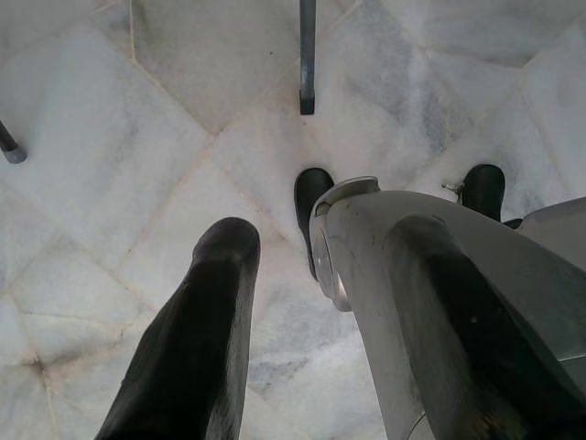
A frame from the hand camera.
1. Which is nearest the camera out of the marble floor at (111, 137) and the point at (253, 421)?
the marble floor at (111, 137)
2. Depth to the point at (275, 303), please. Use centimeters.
63.1 centimeters
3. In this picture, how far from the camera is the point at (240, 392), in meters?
0.080 meters
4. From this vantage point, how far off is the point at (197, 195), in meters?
0.594 meters
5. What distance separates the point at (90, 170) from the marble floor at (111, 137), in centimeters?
6.2 centimeters
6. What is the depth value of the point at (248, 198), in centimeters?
59.7 centimeters
